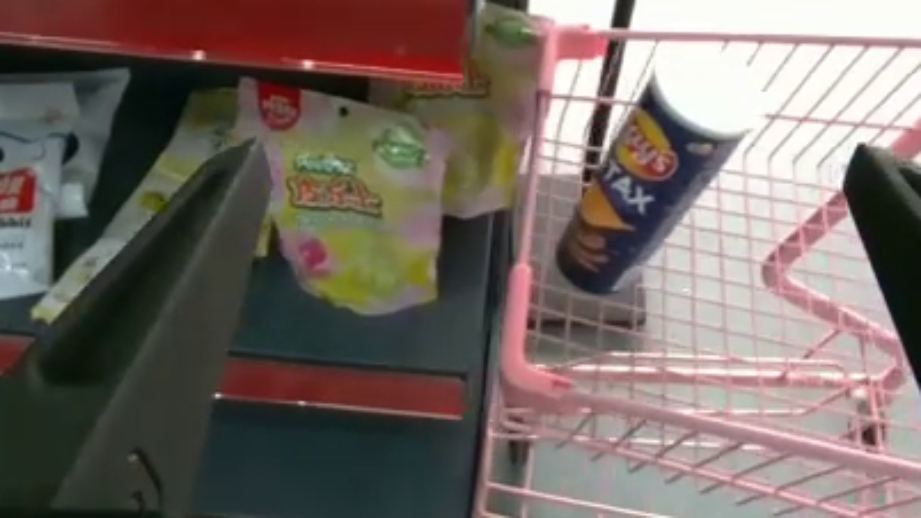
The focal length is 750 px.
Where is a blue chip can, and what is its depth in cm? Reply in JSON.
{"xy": [695, 113], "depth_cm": 41.9}
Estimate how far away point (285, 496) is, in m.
0.953
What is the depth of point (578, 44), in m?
0.581
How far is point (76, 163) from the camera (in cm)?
71.2
